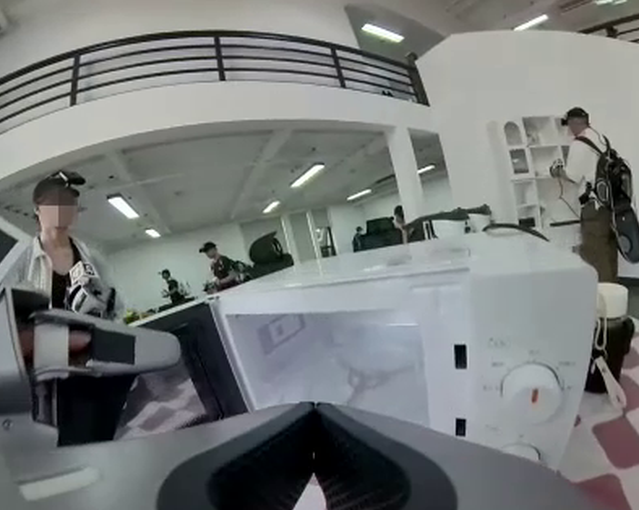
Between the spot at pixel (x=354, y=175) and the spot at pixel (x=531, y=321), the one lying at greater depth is the spot at pixel (x=354, y=175).
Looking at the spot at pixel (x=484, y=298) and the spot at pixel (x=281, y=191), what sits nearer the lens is the spot at pixel (x=484, y=298).
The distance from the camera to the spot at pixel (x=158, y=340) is 14.4 centimeters.
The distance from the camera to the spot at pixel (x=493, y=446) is 13.0 centimeters.
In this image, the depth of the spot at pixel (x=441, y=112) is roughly 315.4 centimeters.
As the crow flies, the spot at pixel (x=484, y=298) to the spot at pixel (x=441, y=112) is 403.5 centimeters.
